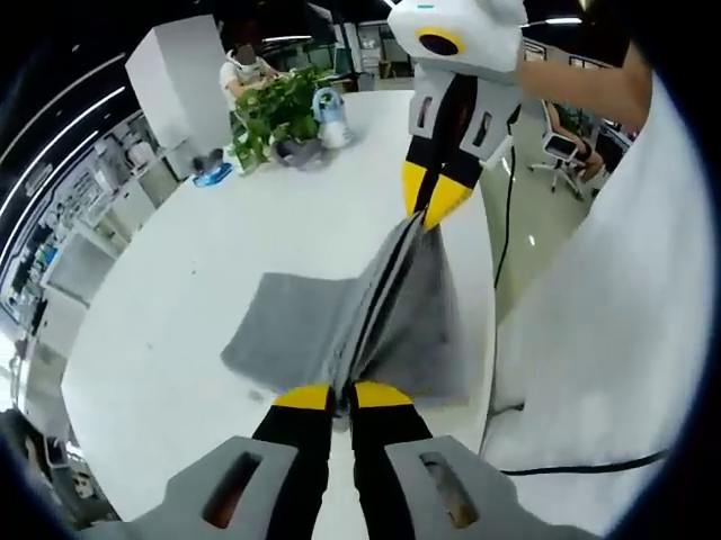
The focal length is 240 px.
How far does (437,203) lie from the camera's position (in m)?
0.163

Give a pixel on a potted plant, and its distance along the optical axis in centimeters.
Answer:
(276, 113), 56.0 centimeters

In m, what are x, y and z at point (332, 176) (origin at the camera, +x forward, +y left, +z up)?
(0.589, 0.049, 0.255)

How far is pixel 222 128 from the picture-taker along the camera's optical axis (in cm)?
255.6

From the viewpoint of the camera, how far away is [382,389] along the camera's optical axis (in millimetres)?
97

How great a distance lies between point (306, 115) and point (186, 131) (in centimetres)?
295.2

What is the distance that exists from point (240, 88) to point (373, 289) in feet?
5.366

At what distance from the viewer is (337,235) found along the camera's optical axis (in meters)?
0.445

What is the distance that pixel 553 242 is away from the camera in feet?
4.373

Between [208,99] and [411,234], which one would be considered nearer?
[411,234]

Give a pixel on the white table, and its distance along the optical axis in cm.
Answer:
(169, 315), 39.5 cm

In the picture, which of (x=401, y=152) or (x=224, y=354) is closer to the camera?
(x=224, y=354)

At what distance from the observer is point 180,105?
1828 millimetres

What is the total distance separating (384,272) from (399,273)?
1.1 cm

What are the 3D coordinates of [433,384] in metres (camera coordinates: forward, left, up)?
(0.259, -0.100, -0.136)

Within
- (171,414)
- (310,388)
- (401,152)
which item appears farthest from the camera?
(401,152)

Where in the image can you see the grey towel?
(316, 326)

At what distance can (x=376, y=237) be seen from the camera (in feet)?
1.395

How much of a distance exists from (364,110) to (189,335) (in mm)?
1172

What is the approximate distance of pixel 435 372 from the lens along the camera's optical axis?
267 millimetres
